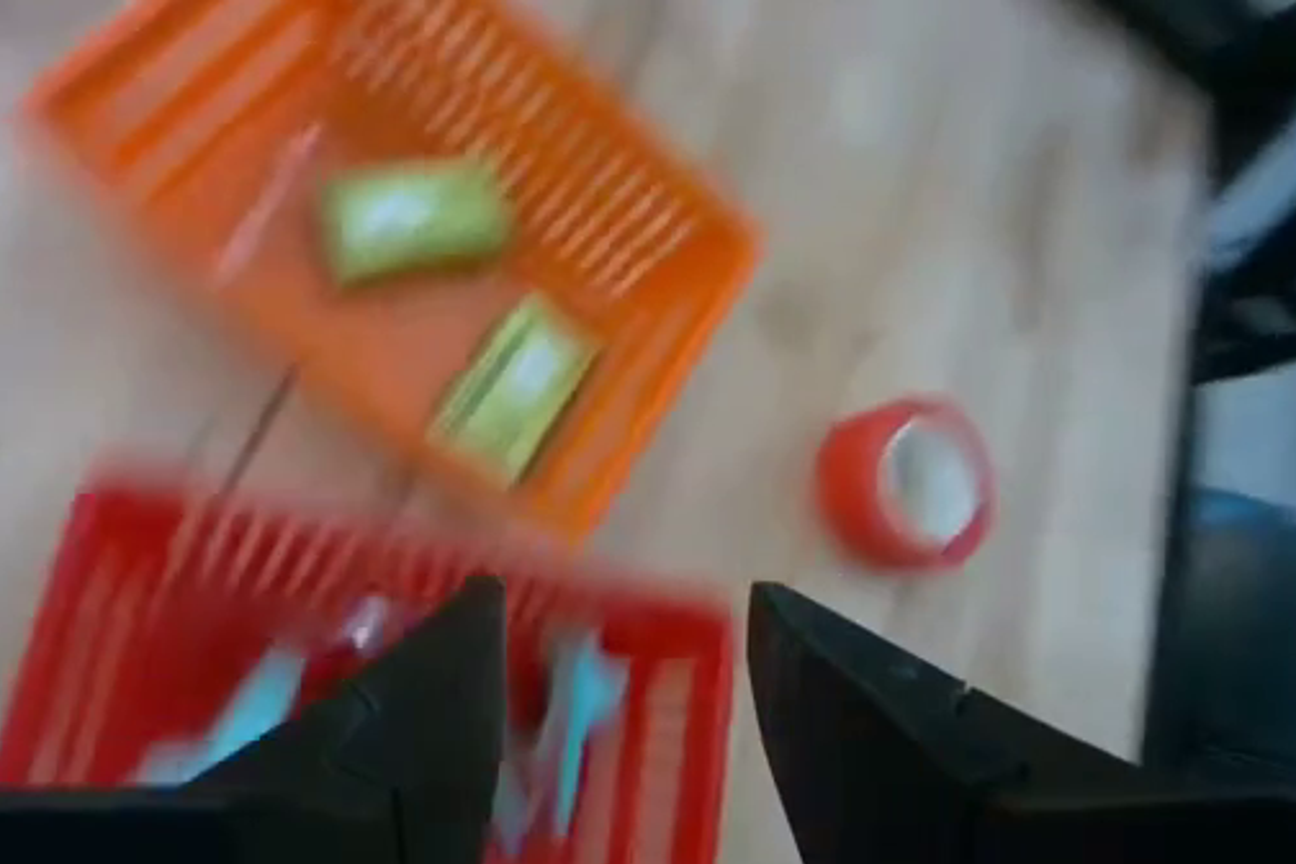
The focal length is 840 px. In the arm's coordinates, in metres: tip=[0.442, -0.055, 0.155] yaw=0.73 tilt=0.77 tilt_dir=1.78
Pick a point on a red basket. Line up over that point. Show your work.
Red basket: pixel (135, 641)
Spot straight below the gripper: (353, 679)
Gap right in the image ≈ -0.061 m
Gap up in the image ≈ 0.006 m
Image right, in the arm's axes = (cos(yaw), sin(yaw)) = (cos(0.73), sin(0.73)) = (0.745, 0.667)
Image up, in the arm's axes = (-sin(yaw), cos(yaw)) = (-0.667, 0.745)
Move = gap right · image right + gap up · image up = -0.061 · (0.745, 0.667) + 0.006 · (-0.667, 0.745) = (-0.049, -0.036) m
Goal = tip + move = (0.442, -0.055) + (-0.049, -0.036) = (0.393, -0.091) m
Distance to move = √((-0.049)² + (-0.036)²) = 0.061 m
Lined up to begin with (within 0.02 m)? 0.061 ≥ 0.02, so no
